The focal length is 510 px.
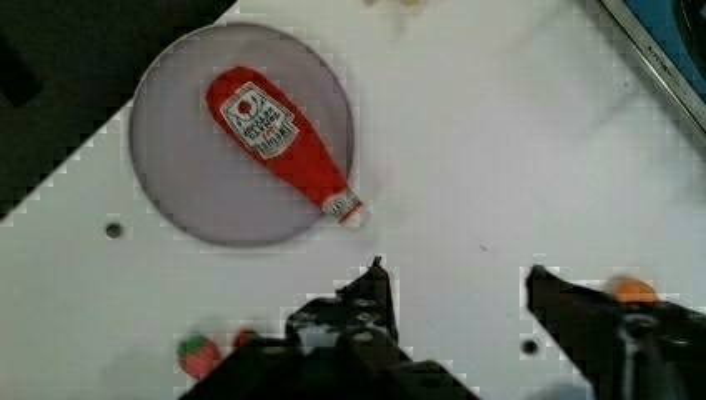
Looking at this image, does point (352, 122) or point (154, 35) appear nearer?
point (352, 122)

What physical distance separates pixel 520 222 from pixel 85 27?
113.9 cm

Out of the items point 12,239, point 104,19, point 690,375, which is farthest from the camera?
point 104,19

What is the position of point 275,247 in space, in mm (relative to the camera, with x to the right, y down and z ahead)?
(-94, 59, 568)

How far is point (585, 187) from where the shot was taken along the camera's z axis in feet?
1.910

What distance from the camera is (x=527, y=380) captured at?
22.55 inches

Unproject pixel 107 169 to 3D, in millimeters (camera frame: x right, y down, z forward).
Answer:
(-274, -27, 557)

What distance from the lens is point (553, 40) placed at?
57.9cm

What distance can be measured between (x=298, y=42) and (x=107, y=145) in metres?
0.236

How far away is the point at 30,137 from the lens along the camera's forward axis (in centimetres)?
122.8

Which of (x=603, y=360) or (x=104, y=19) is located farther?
(x=104, y=19)

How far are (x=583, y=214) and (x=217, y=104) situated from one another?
0.416 meters

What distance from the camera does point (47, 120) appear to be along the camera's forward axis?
123.0 centimetres

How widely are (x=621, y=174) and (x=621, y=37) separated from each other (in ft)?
0.512

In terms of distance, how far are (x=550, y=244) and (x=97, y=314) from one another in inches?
19.81

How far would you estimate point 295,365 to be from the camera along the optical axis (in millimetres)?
103

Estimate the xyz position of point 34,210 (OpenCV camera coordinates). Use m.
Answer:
(-0.350, 0.017, 0.552)

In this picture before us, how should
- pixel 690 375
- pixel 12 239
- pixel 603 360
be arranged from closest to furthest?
pixel 690 375 → pixel 603 360 → pixel 12 239

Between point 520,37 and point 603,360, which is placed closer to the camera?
point 603,360

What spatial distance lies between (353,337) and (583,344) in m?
0.073

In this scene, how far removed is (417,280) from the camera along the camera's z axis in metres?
0.573

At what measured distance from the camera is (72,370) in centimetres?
55.4

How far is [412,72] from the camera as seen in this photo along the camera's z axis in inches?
22.63
